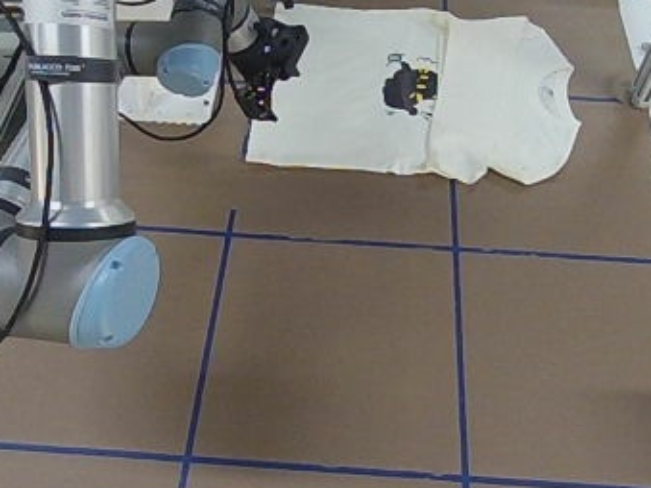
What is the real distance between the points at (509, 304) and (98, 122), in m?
0.752
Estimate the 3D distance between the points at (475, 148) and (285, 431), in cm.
65.1
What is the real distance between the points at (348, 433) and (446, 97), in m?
0.745
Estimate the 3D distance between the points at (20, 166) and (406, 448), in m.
0.642
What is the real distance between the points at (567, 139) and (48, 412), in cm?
105.0
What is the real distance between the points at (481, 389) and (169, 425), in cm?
47.2
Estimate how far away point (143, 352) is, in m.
1.117
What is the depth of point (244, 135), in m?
1.395
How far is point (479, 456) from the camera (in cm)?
102.6
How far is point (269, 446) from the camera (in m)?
1.031
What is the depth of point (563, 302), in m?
1.178
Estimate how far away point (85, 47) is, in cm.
65.3
